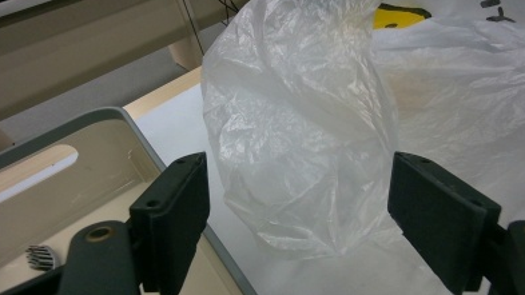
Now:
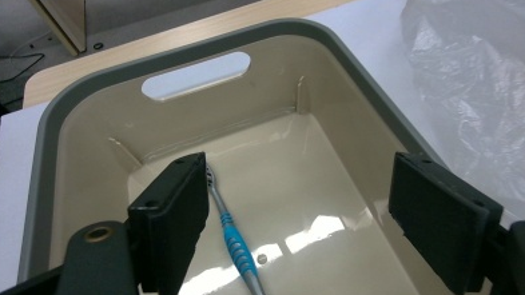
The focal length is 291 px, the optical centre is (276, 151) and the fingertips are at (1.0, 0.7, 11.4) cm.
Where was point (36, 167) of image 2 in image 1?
out of view
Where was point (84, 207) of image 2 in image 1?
out of view
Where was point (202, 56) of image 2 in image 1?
[25, 155]
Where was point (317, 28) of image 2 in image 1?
[113, 110]
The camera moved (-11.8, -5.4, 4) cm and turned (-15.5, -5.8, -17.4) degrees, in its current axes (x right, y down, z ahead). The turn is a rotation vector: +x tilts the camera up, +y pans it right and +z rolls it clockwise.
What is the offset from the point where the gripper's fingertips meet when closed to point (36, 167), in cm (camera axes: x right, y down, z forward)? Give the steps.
Same point in image 1: out of view, so can't triangulate
Estimated depth ≈ 16.2 cm
Right of the camera = (x - centre x) · depth / focal length = (36 - 276) · 16.2 / 291 = -13.4 cm
Down from the camera = (y - centre y) · depth / focal length = (167 - 151) · 16.2 / 291 = 0.9 cm
Offset = (right, down, depth) - fingertips = (-13.4, 0.9, 16.2) - (1.0, 0.7, 11.4) = (-14.4, 0.2, 4.8) cm
Between the fingers? no
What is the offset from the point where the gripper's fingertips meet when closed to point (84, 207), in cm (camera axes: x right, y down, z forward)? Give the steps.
Same point in image 1: out of view, so can't triangulate
Estimated depth ≈ 18.3 cm
Right of the camera = (x - centre x) · depth / focal length = (84 - 276) · 18.3 / 291 = -12.1 cm
Down from the camera = (y - centre y) · depth / focal length = (207 - 151) · 18.3 / 291 = 3.5 cm
Offset = (right, down, depth) - fingertips = (-12.1, 3.5, 18.3) - (1.0, 0.7, 11.4) = (-13.1, 2.8, 6.9) cm
Between the fingers? no
